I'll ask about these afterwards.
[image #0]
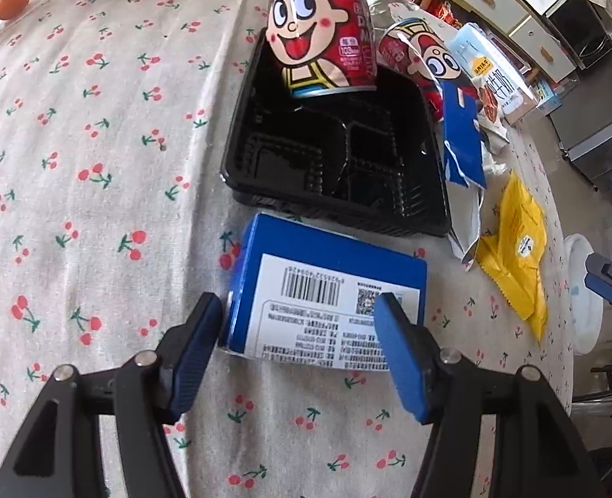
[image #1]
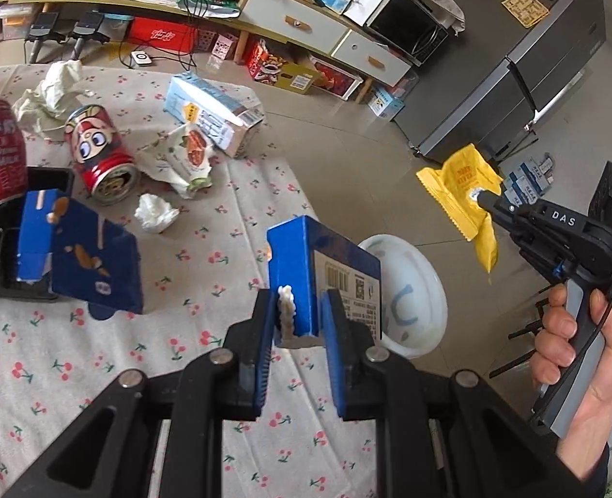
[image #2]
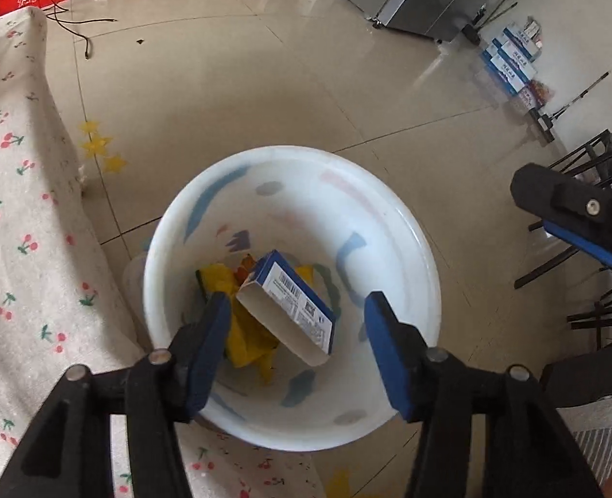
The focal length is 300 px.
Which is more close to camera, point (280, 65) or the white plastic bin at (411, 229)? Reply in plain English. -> The white plastic bin at (411, 229), it seems.
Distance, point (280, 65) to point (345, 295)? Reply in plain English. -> About 68.1 cm, straight-line.
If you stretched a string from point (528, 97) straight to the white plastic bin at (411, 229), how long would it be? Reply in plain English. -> 313.7 cm
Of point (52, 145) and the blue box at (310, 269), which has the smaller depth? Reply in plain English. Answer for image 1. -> The blue box at (310, 269) is the nearer one.
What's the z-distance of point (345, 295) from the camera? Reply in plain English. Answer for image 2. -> 30.1 cm.
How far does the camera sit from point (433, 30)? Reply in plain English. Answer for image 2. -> Maybe 124.9 cm.
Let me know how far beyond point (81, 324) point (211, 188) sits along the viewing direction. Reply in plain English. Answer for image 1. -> Around 12.6 cm, I think.
